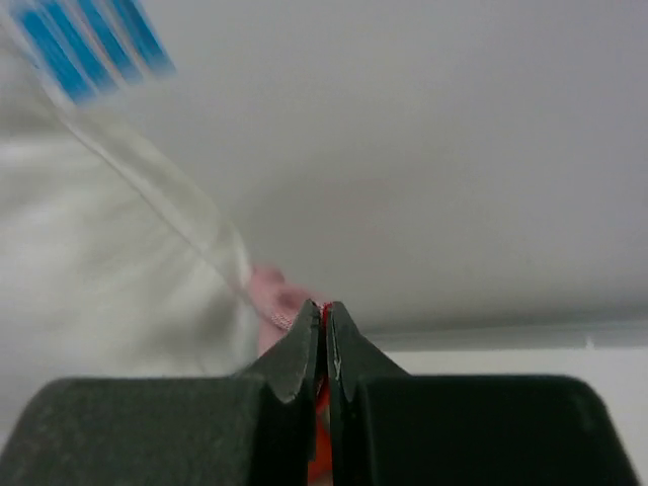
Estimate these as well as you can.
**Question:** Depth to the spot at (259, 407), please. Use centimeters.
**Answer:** 3.5 centimeters

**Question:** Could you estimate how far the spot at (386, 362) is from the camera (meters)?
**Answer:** 0.086 meters

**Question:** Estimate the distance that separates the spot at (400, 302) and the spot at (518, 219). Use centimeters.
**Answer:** 34.8 centimeters

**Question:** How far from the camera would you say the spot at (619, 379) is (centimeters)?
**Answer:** 55.4 centimeters

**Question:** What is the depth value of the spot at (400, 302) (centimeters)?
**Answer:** 86.3 centimeters

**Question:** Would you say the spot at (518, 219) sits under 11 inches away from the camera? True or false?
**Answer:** false

